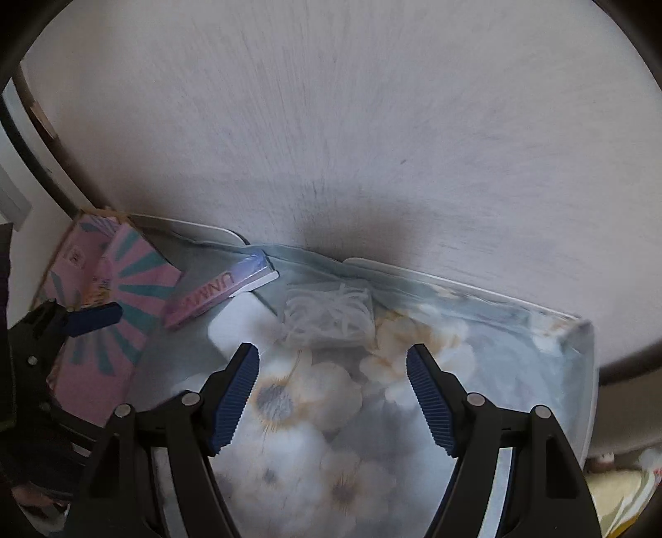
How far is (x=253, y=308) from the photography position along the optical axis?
0.736 ft

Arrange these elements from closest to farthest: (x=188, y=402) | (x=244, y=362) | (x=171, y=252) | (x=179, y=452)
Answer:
(x=179, y=452) → (x=188, y=402) → (x=244, y=362) → (x=171, y=252)

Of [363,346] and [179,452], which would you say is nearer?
[179,452]

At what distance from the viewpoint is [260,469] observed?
155mm

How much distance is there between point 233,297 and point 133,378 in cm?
16.1

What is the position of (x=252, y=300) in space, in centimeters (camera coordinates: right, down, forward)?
(-7.1, 2.1, 22.8)

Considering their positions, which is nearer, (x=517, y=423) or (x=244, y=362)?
(x=517, y=423)

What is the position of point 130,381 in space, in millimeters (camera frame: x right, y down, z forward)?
(-222, 116, 203)

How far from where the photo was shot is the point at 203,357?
20.9 centimetres

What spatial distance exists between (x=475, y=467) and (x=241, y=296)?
0.226 metres

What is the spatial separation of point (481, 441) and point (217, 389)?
0.088 meters

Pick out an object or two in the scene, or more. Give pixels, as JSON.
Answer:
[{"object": "floral bench", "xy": [476, 373]}, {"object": "bagged cord", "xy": [329, 315]}]

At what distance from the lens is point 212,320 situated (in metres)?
0.226

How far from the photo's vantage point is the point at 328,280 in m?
0.225

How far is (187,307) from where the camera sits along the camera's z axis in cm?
22.9

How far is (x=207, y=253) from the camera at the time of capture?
0.265 metres

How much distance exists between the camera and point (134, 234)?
7.61 inches

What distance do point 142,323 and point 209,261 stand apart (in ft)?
0.346
